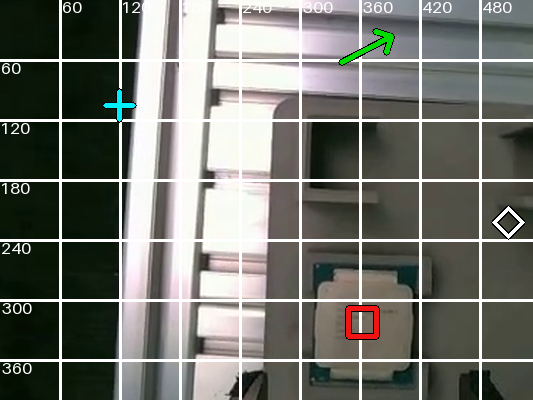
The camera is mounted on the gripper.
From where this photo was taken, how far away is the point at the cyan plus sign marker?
113.6 cm
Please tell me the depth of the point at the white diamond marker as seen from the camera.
25.7 cm
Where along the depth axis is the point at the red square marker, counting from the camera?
25.0 cm
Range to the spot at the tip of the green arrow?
26.8 cm
